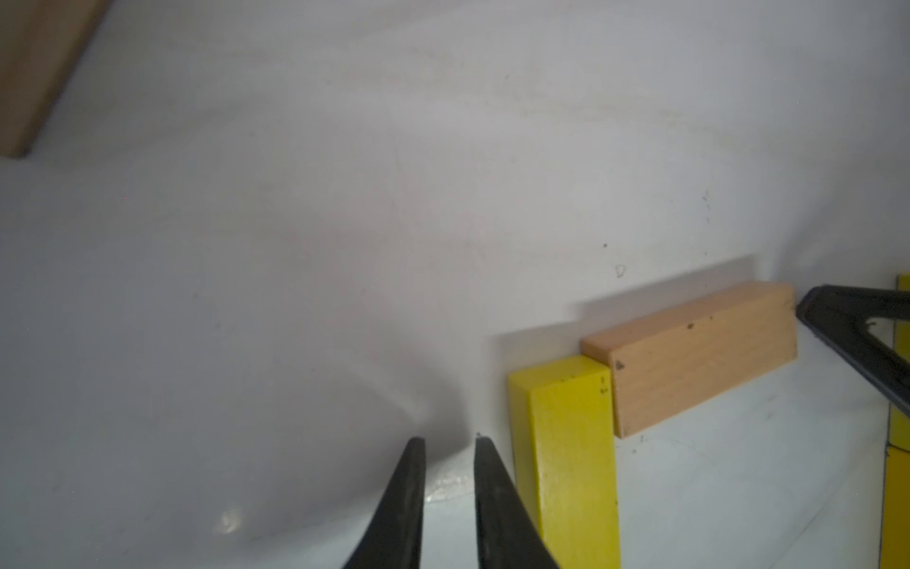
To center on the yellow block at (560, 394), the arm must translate right.
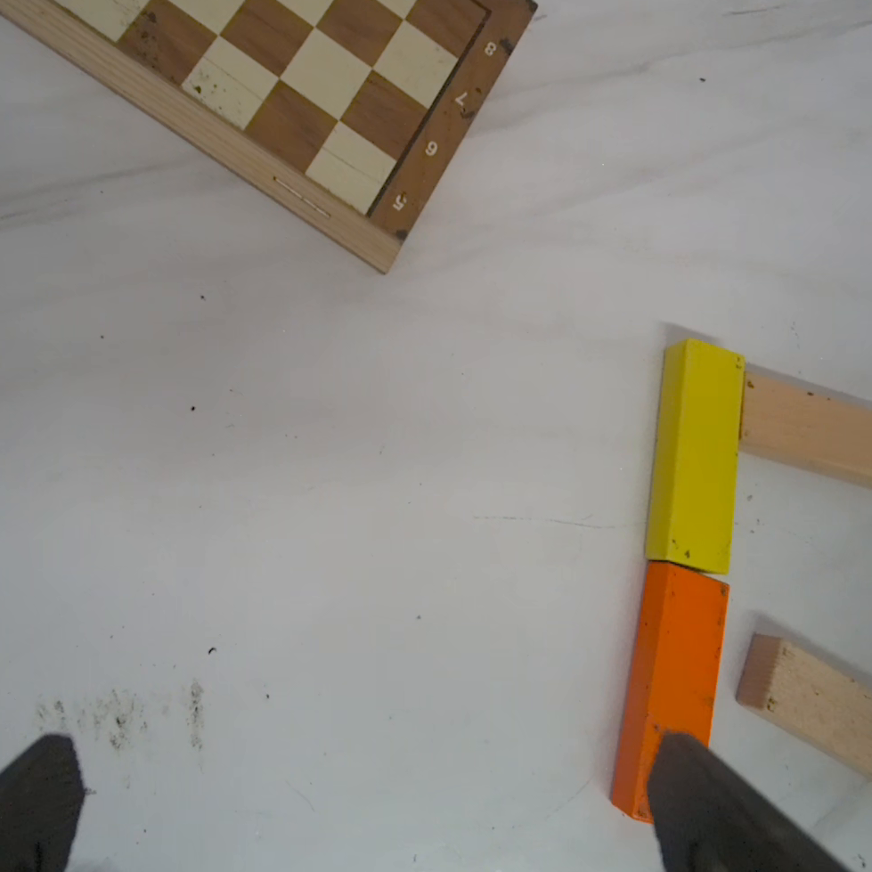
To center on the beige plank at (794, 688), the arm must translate right.
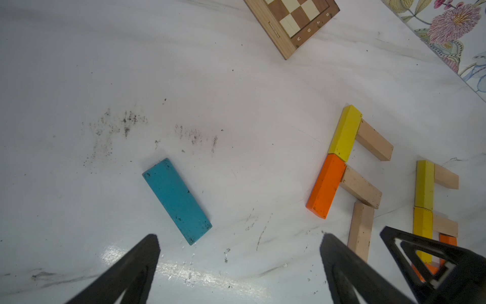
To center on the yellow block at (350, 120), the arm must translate right.
